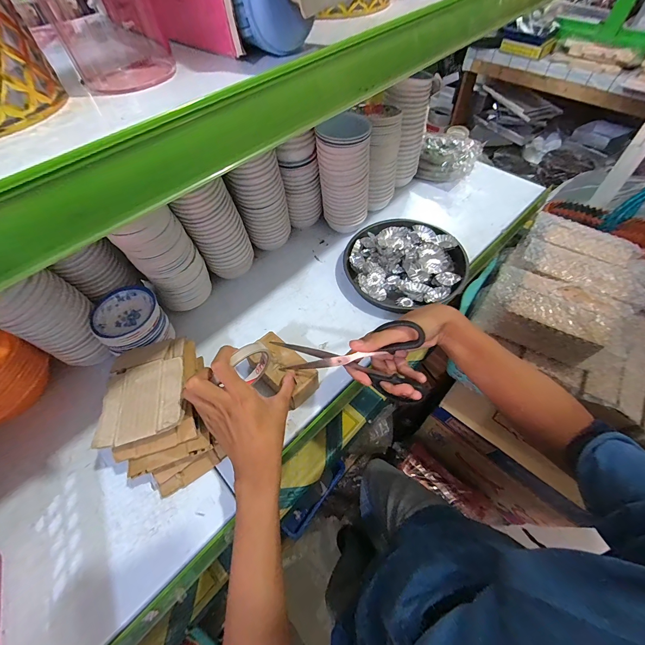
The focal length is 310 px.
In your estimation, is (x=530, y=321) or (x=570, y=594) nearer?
(x=570, y=594)

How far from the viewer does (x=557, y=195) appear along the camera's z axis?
110.1 centimetres

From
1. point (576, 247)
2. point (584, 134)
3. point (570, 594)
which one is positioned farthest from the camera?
point (584, 134)

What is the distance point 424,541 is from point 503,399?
27.2 centimetres

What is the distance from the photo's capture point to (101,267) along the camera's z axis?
0.47 meters

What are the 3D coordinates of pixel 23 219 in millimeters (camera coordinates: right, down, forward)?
(-175, -60, 179)

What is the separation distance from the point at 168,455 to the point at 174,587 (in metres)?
0.15

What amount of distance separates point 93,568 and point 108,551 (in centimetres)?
1.8

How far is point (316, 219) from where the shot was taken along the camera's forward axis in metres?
0.66

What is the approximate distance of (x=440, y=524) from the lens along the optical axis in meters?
0.52

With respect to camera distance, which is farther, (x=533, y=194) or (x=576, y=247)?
(x=533, y=194)

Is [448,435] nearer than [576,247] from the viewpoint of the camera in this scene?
No

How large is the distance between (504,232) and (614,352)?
0.30 meters

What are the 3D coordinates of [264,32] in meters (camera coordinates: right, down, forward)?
(-0.040, -0.200, 0.211)

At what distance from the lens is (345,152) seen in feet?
1.66

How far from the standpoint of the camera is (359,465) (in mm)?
1010

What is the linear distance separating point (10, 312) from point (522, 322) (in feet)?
2.28

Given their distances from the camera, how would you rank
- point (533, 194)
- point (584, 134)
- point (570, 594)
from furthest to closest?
1. point (584, 134)
2. point (533, 194)
3. point (570, 594)

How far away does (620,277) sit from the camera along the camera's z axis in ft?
1.60

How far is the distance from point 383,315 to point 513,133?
2.13 m

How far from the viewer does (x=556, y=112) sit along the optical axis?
1762 mm

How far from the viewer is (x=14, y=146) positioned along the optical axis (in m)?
0.18

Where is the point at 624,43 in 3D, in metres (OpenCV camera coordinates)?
(1.389, -1.284, 1.410)
